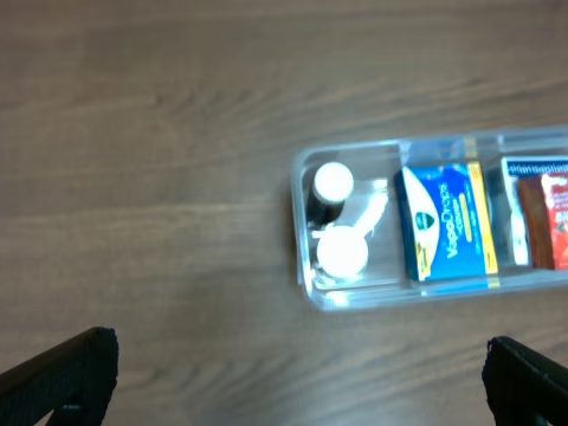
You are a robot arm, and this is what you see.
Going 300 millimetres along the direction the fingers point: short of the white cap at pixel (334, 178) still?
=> no
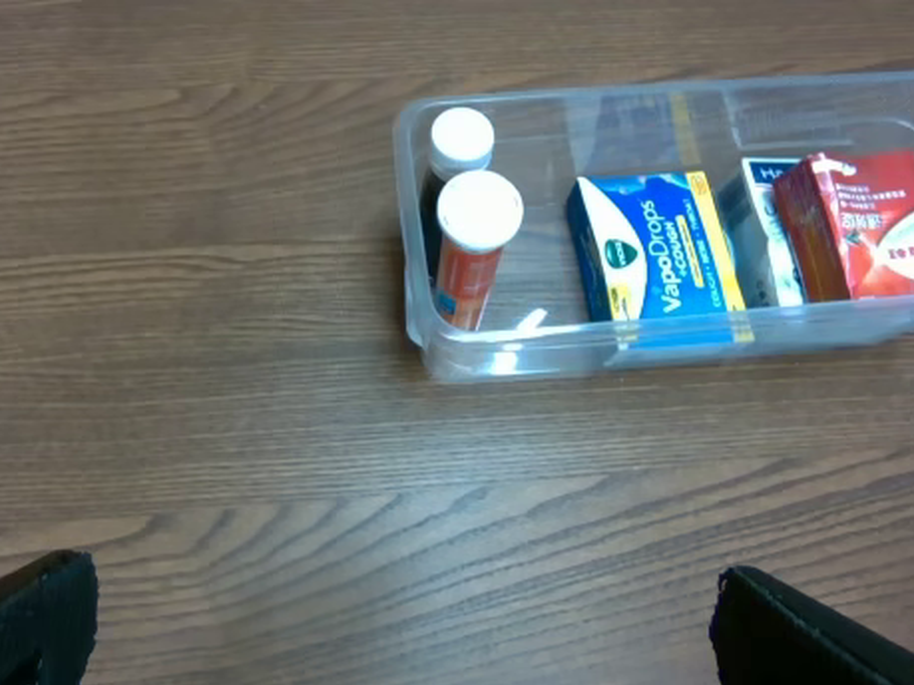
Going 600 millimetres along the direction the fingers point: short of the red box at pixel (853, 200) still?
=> no
